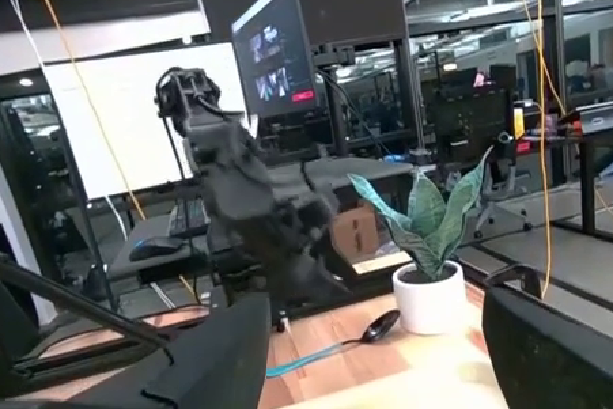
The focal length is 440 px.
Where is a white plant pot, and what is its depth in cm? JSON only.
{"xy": [432, 302], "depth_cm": 57.8}
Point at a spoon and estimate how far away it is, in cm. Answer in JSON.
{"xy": [378, 328], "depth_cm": 60.7}
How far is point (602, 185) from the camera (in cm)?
404.8
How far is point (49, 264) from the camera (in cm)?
330.9
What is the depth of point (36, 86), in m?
2.965
